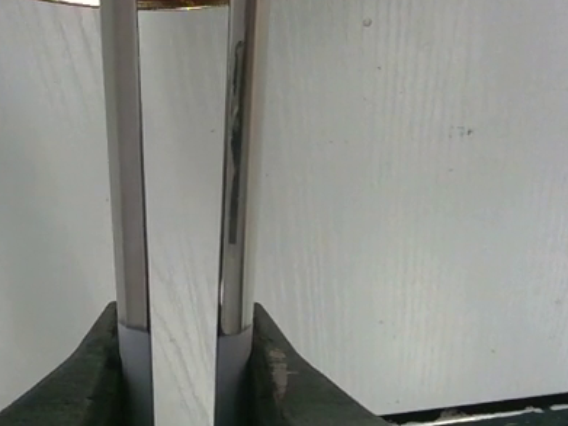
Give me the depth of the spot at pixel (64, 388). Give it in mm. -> 88
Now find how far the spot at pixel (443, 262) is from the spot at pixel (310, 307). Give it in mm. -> 54
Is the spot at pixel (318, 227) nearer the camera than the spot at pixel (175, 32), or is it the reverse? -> spot at pixel (175, 32)
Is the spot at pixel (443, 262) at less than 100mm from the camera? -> no
